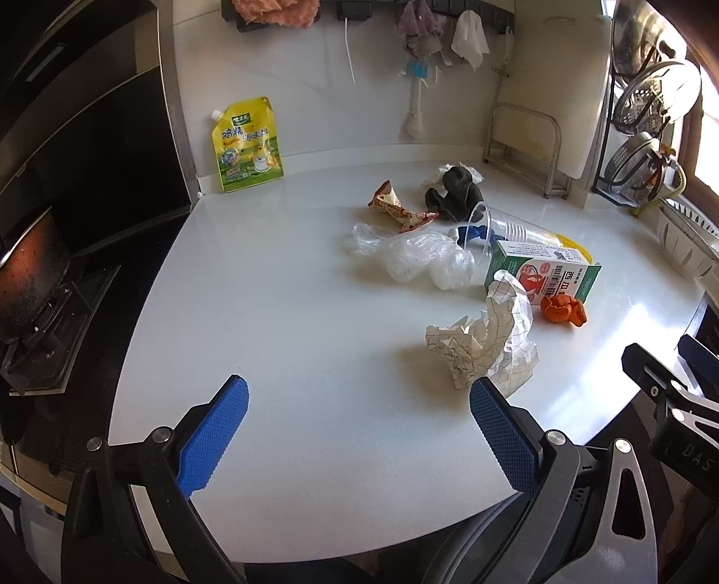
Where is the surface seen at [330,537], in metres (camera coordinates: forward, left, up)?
(0.107, 0.016, -0.127)

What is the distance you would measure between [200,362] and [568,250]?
1.117 feet

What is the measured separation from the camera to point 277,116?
42.4 cm

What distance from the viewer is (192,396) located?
0.169 m

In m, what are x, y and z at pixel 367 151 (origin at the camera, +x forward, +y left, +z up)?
(0.515, -0.017, 0.311)

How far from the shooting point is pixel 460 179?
32.7 centimetres

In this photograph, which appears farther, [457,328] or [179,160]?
[179,160]

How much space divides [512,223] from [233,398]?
0.253m

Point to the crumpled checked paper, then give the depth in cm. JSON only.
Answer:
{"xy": [485, 346], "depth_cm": 14.8}

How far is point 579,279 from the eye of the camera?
20.0 cm

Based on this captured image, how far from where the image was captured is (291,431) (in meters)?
0.155

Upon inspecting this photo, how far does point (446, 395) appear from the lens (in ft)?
0.557

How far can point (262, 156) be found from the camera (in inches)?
17.62

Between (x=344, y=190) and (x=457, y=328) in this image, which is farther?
(x=344, y=190)

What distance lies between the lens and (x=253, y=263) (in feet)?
0.930

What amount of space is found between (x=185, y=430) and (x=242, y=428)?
0.100 meters

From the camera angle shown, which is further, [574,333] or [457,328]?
[574,333]

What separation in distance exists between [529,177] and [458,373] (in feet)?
1.661
